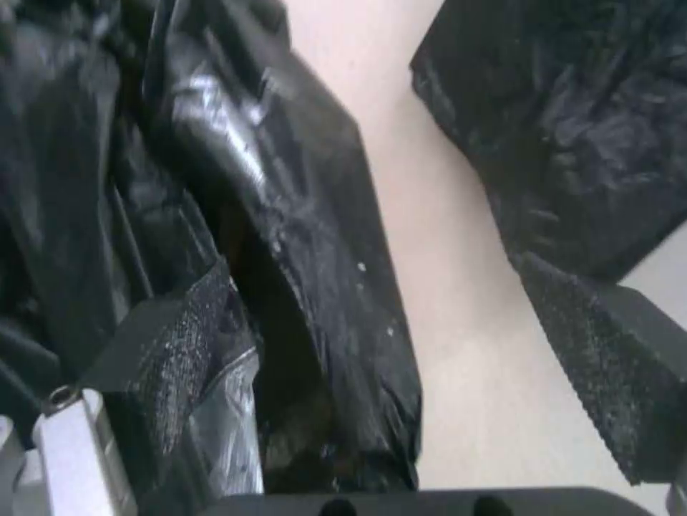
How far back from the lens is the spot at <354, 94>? 57.1 cm
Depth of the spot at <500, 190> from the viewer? 39.0 cm
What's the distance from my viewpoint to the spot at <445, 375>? 54.0 cm
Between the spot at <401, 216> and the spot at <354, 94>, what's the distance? 17.1 cm
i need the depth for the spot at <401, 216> 54.9 cm
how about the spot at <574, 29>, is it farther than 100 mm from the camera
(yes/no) Yes
